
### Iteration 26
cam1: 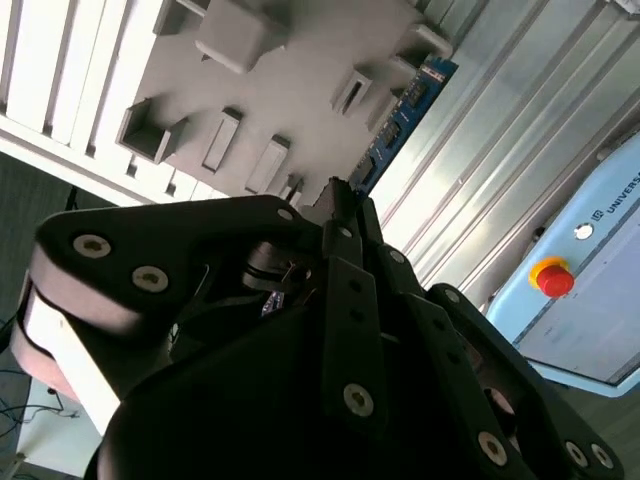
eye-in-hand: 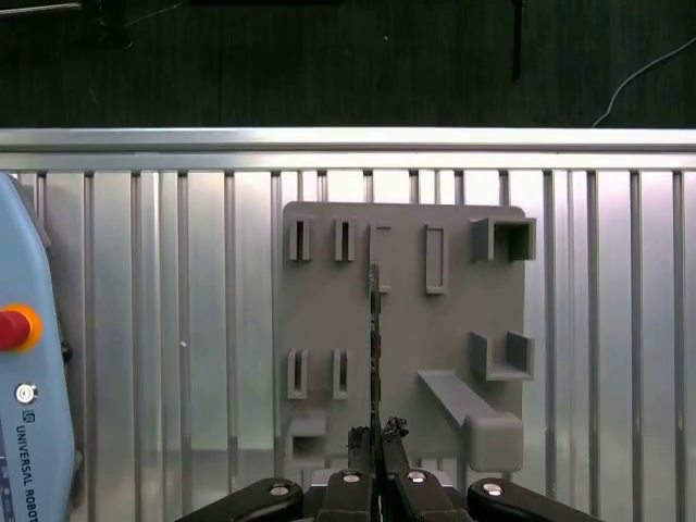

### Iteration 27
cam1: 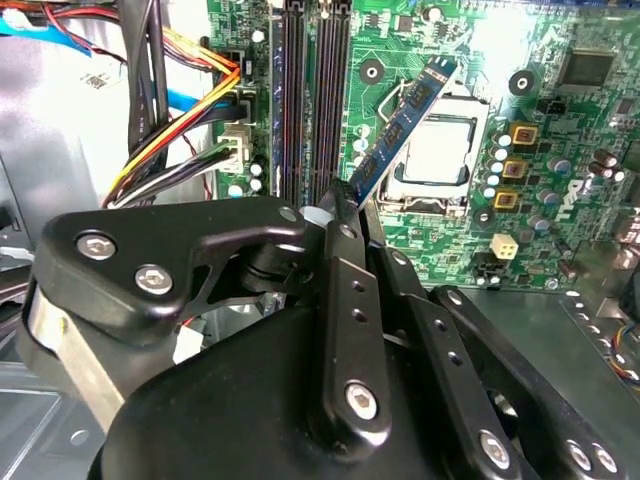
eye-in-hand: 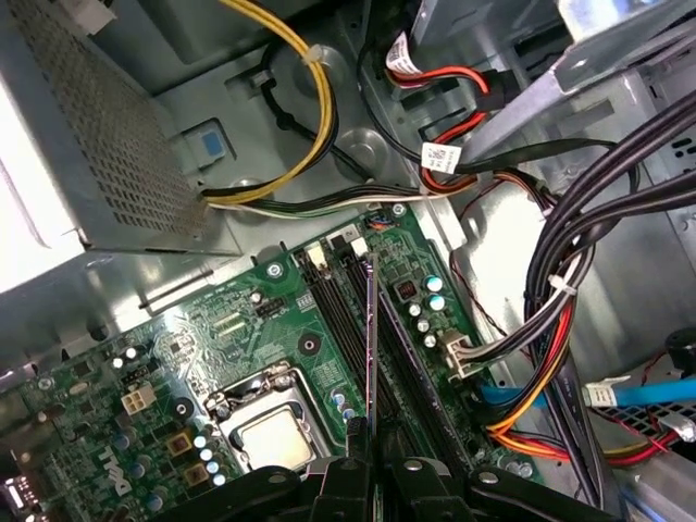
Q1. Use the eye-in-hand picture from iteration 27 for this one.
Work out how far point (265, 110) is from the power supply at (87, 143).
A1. Roughly 14.1 cm.

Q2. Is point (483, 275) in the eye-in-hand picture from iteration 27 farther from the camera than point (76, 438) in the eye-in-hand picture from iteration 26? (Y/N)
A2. N.

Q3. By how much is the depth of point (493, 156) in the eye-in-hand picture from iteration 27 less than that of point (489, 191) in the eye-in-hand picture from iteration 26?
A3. 21.1 cm.

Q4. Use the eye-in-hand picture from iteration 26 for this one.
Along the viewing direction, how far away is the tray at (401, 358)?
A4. Roughly 36.4 cm.

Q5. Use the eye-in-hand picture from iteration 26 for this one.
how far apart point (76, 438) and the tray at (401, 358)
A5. Roughly 28.3 cm.

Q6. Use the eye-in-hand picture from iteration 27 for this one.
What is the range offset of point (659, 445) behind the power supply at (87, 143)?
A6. Roughly 6.6 cm.

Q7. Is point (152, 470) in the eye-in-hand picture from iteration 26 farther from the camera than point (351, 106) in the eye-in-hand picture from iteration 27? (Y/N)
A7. Y.

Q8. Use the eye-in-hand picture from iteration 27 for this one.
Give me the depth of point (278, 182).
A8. Roughly 19.5 cm.

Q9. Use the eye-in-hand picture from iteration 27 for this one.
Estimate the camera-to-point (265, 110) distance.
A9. Roughly 23.7 cm.

